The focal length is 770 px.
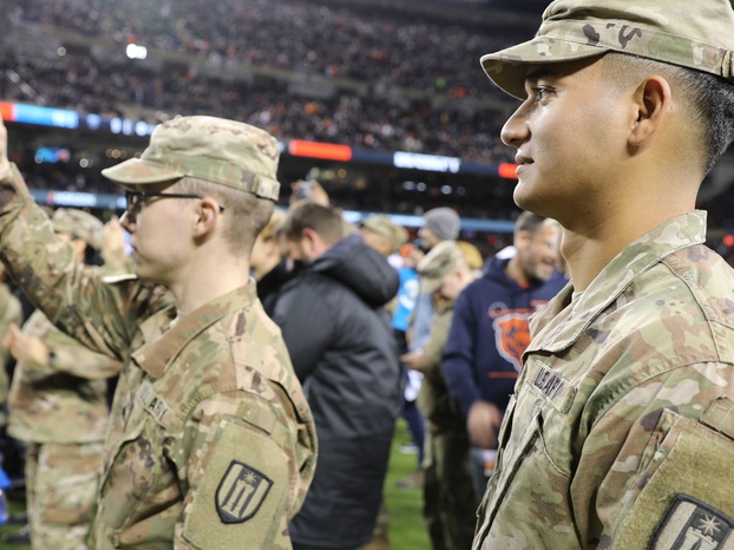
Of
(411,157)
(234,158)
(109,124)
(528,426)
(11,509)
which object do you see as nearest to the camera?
(528,426)

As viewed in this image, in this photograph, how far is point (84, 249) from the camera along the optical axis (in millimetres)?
4950

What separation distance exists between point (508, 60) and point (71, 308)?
6.11ft

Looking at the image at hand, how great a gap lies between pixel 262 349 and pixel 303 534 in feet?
4.86

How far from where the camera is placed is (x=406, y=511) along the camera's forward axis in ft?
22.9

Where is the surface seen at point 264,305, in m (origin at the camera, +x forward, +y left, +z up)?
(3.81, 0.50, -0.15)

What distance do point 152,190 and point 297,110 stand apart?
101ft

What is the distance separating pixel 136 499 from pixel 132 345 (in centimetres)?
83

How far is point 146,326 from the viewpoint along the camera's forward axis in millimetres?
2520

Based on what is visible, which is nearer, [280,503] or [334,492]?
[280,503]

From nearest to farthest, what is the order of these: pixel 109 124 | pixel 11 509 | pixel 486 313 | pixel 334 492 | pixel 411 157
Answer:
1. pixel 334 492
2. pixel 486 313
3. pixel 11 509
4. pixel 109 124
5. pixel 411 157

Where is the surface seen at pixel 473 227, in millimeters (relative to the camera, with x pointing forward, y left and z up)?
(32767, -4516, 2038)

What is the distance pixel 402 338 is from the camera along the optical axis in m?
8.43

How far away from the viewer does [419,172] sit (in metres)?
34.1

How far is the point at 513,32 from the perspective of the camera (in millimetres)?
38002

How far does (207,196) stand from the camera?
215cm

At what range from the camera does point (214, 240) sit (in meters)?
2.18

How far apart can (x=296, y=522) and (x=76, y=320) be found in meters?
1.28

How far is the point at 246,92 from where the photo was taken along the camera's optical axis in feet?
104

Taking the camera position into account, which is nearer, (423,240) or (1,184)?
(1,184)

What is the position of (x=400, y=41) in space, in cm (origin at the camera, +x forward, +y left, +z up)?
(3698, -162, 1126)

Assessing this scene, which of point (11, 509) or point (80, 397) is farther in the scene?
point (11, 509)

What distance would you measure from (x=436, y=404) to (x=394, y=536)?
1830 mm
